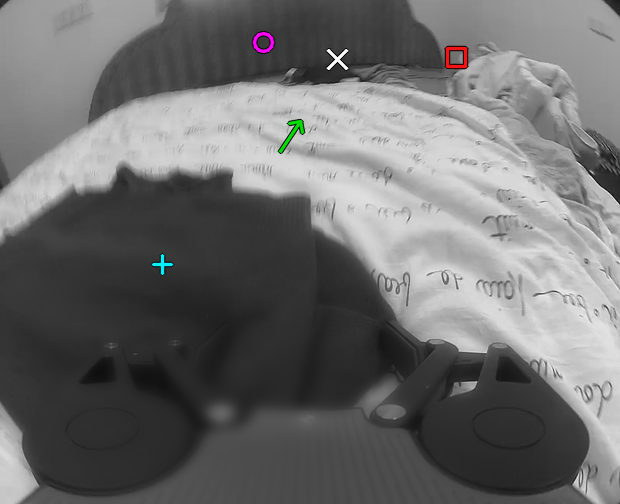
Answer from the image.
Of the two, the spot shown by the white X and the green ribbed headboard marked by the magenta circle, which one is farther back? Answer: The spot shown by the white X
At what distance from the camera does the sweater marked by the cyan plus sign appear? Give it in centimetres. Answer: 18.6 cm
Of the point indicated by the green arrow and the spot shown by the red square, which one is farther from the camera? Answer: The spot shown by the red square
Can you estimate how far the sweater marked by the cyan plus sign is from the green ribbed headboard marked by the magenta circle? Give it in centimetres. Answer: 124.6 cm
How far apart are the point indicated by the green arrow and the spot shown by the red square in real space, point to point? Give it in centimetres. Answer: 192.6 cm
